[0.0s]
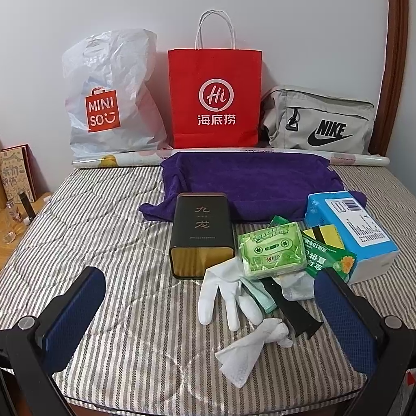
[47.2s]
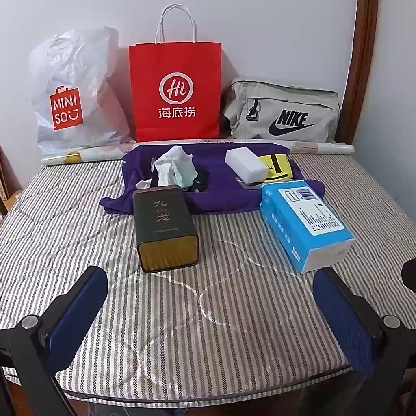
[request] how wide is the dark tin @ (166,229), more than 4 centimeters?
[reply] yes
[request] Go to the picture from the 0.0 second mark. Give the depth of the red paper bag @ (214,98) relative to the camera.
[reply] ~57.9 centimeters
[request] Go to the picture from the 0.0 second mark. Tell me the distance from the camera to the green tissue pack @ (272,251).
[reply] ~27.4 centimeters
